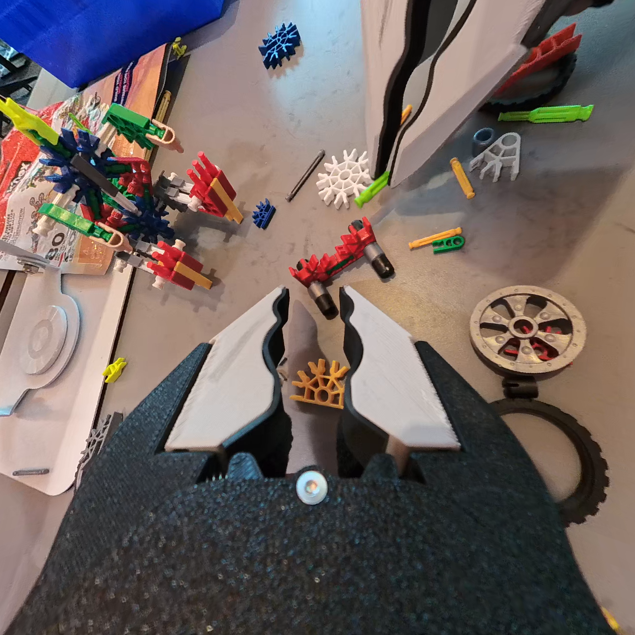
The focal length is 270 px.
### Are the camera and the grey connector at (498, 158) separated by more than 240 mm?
No.

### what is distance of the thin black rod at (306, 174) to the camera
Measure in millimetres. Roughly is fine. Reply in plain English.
Estimated at 181 mm.

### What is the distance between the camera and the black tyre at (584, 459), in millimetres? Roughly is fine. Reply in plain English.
About 99 mm from the camera.

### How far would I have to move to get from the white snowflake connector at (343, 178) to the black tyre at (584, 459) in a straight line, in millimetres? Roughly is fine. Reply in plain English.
Around 178 mm.

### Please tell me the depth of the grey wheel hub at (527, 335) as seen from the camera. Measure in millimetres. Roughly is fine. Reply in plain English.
Somewhere near 109 mm.

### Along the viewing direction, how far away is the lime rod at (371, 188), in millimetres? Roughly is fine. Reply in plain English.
About 139 mm.

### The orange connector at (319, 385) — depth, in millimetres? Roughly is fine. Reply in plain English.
Roughly 145 mm.

